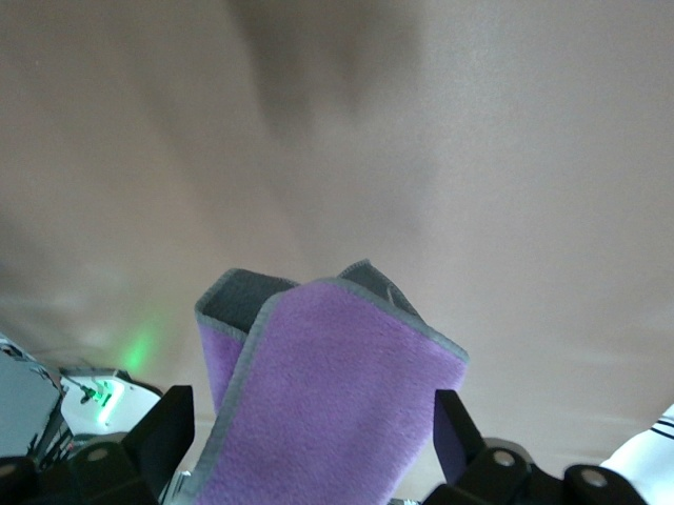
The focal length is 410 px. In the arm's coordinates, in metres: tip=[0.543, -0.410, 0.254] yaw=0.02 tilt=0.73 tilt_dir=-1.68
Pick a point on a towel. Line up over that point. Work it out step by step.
Towel: pixel (323, 421)
Where the gripper would land: (328, 318)
Offset right in the image ≈ 0.003 m
Offset up in the image ≈ -0.018 m
Image right, in the arm's axes = (cos(yaw), sin(yaw)) = (cos(0.02), sin(0.02)) = (1.000, 0.020)
Image up, in the arm's axes = (-sin(yaw), cos(yaw)) = (-0.020, 1.000)
Move = offset right × image right + offset up × image up = 0.003 × (1.000, 0.020) + (-0.018) × (-0.020, 1.000) = (0.003, -0.018) m
Goal = tip + move = (0.543, -0.410) + (0.003, -0.018) = (0.546, -0.428) m
Distance to move = √(0.003² + (-0.018)²) = 0.018 m
Lined up to begin with (within 0.02 m)? 0.018 < 0.02, so yes
